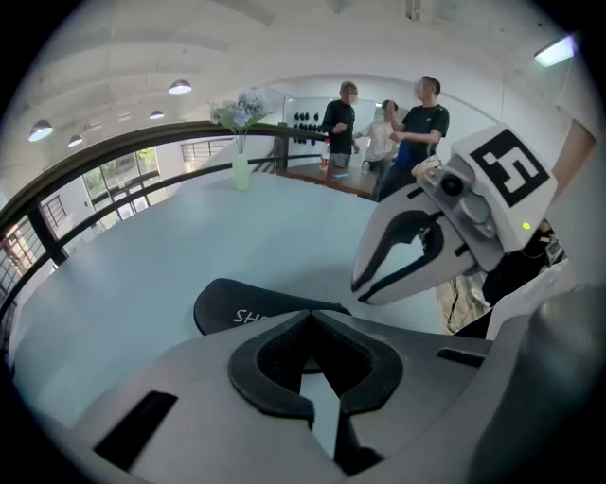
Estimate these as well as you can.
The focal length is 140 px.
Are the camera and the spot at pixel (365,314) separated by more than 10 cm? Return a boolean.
True
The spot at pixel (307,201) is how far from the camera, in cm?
42.7 cm
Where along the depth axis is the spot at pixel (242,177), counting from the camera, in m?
0.430 m
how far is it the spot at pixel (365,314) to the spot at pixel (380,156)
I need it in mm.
2015 mm
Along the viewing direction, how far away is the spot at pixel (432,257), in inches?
3.8 in
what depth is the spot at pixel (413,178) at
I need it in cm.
84.0 cm
